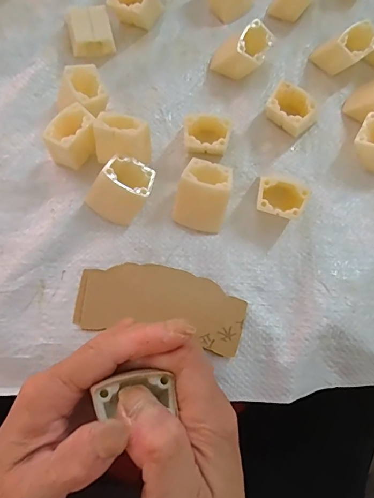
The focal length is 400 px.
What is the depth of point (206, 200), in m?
0.27
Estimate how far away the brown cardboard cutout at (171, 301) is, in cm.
28.1
